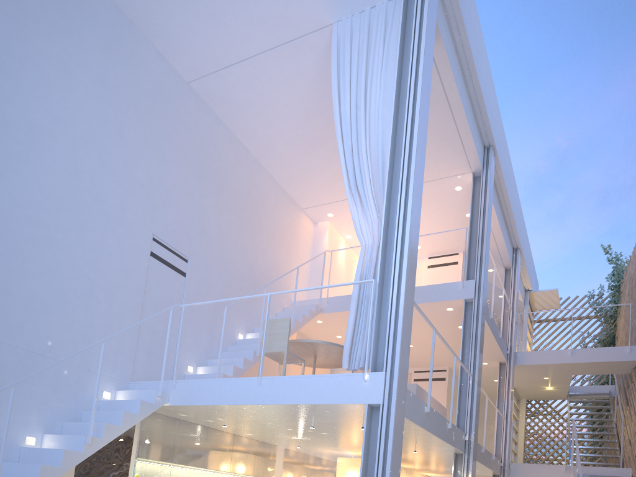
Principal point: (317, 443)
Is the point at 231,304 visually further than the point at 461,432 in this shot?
No

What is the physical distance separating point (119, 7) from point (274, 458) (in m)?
3.52

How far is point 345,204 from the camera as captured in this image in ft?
17.0

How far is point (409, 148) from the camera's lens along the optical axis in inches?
107

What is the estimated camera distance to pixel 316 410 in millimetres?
2920

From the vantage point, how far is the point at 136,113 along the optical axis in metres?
3.43

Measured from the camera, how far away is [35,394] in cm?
287

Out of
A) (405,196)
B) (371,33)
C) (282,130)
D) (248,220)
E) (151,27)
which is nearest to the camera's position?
(405,196)

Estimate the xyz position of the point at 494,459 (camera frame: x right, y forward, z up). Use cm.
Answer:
(186, 540, -17)

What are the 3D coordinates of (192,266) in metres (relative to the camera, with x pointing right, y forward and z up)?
(-0.97, 3.94, 1.37)

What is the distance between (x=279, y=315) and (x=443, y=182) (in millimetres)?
1933

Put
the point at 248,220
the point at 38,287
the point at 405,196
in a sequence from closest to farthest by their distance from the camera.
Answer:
the point at 405,196 → the point at 38,287 → the point at 248,220

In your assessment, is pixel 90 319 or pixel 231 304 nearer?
pixel 90 319

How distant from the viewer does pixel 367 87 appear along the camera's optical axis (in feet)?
10.1

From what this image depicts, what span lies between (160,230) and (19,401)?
1628 mm

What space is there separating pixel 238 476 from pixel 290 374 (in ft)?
4.27

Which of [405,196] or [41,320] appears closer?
[405,196]

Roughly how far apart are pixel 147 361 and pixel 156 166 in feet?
4.51

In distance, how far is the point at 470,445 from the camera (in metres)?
4.19

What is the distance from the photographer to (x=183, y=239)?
385 cm

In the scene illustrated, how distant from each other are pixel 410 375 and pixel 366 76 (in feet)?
13.2

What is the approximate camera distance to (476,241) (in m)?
4.48

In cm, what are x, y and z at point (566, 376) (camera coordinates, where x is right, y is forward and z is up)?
(305, 628, 84)
